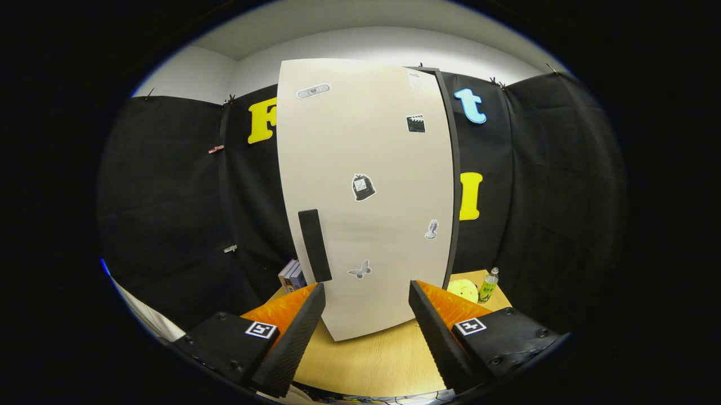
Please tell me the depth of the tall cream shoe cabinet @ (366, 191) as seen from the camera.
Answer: 32.2 cm
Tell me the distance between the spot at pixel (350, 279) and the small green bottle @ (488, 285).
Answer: 59.8 cm
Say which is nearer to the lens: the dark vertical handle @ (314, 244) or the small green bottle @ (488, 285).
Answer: The dark vertical handle
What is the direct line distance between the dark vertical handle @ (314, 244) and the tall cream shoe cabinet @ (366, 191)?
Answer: 13.9 cm
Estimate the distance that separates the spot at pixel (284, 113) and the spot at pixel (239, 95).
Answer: 118.1 cm
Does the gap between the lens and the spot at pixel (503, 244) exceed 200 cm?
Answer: Nope
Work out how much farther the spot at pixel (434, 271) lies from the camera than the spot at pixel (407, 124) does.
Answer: 11.4 cm
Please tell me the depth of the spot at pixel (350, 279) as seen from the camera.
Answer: 35.2 cm
